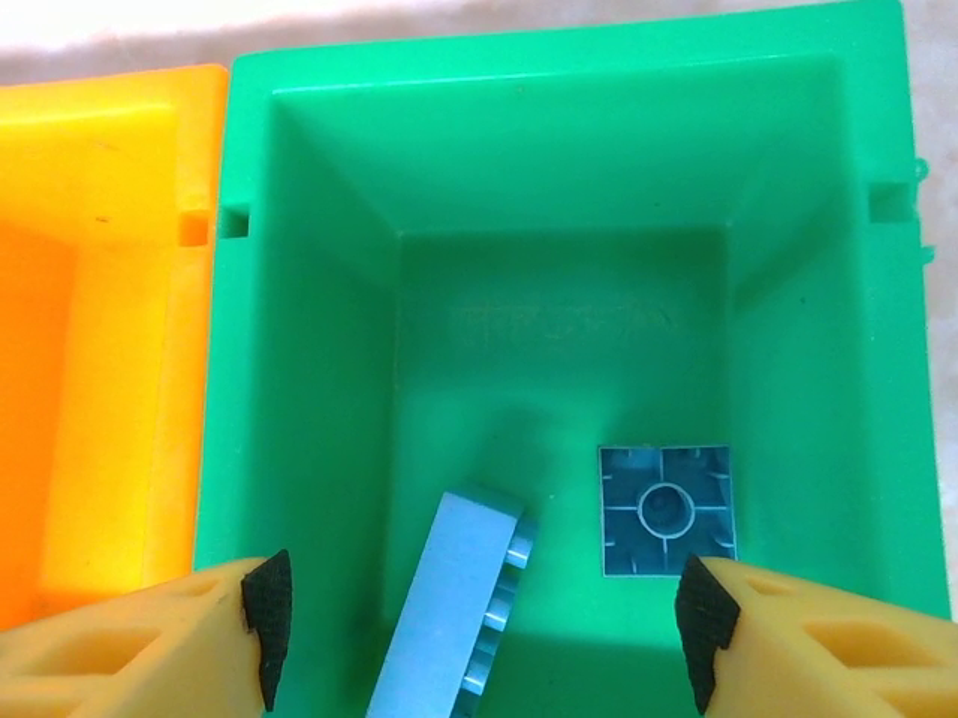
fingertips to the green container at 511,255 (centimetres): 11
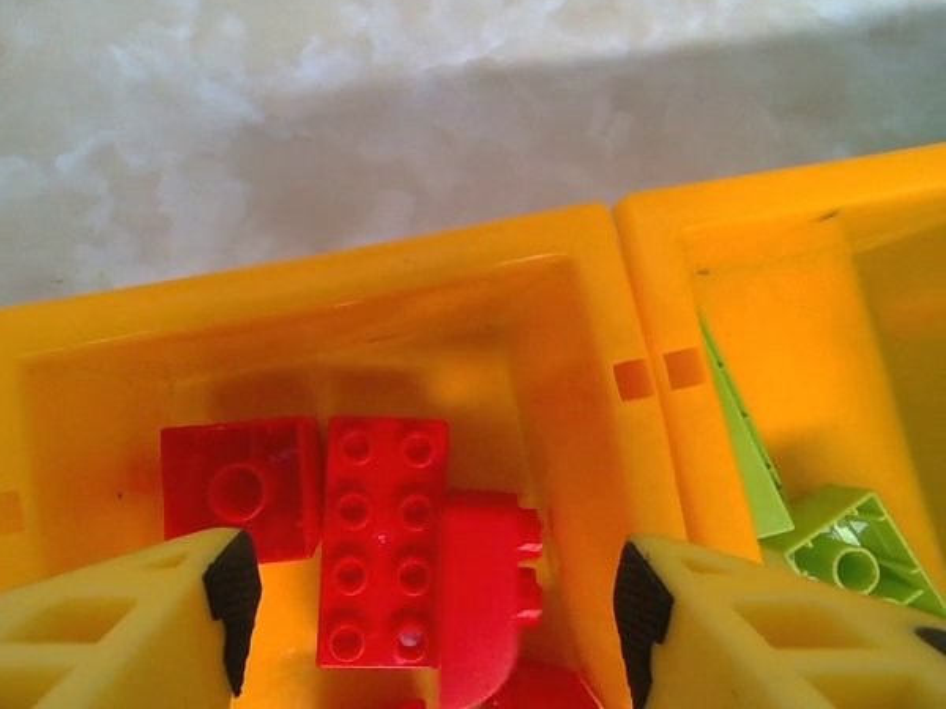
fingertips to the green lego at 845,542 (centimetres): 14
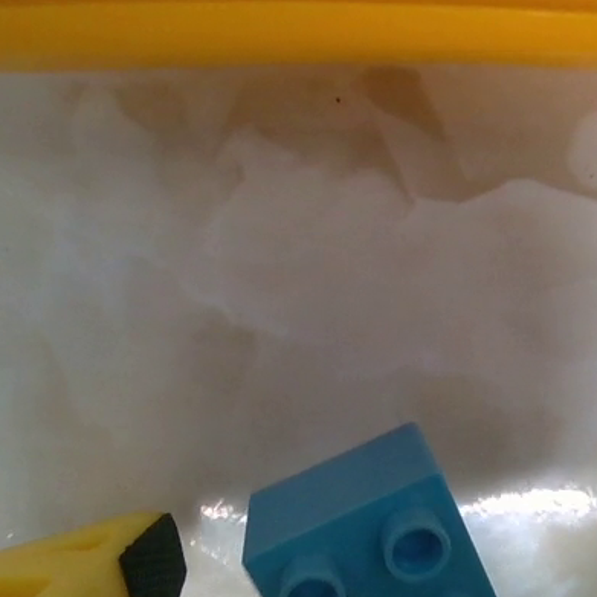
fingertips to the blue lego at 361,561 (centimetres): 1
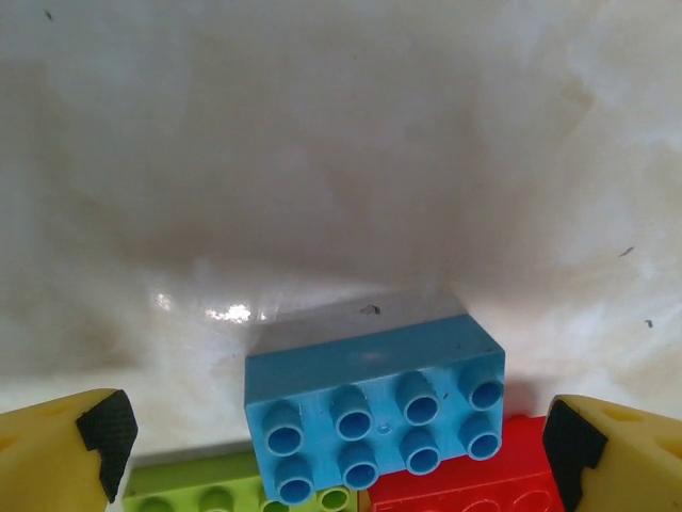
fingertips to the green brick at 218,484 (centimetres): 5
